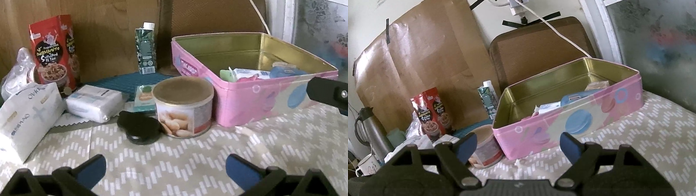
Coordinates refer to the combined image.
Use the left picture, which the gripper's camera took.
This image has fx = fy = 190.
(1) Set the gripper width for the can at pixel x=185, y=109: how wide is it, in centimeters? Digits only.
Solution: 7.3
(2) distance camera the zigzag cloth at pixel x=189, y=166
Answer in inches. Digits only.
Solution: 8.2
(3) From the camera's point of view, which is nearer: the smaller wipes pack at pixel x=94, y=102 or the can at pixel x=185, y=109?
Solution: can
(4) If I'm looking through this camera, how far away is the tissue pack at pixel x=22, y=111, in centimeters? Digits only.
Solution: 23.3
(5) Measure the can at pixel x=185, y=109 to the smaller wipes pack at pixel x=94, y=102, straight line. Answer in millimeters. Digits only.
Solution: 146
